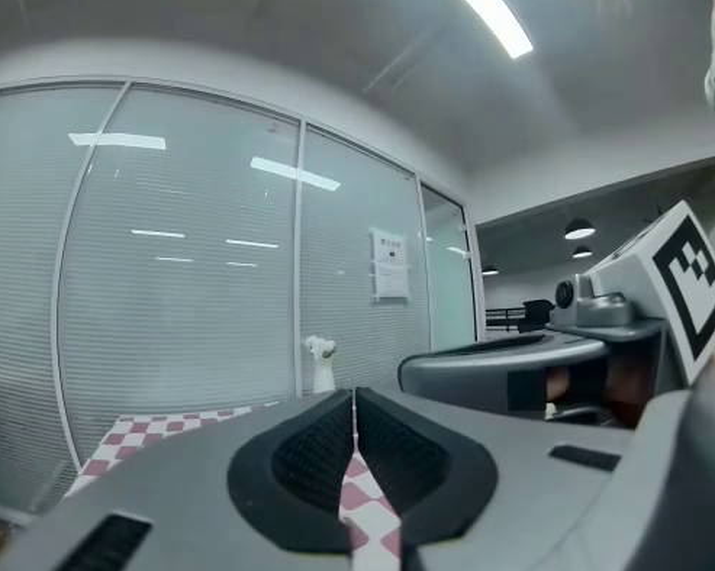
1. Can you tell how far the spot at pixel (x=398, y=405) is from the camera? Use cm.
The depth of the spot at pixel (x=398, y=405) is 8.8 cm.
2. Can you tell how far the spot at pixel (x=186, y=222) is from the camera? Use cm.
The depth of the spot at pixel (x=186, y=222) is 79.3 cm.
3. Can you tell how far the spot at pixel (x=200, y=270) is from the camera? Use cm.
The depth of the spot at pixel (x=200, y=270) is 82.3 cm.
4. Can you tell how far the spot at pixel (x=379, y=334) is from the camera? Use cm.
The depth of the spot at pixel (x=379, y=334) is 137.8 cm.
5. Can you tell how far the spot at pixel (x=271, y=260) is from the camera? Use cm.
The depth of the spot at pixel (x=271, y=260) is 102.4 cm.
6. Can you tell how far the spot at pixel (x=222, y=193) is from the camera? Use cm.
The depth of the spot at pixel (x=222, y=193) is 89.9 cm.
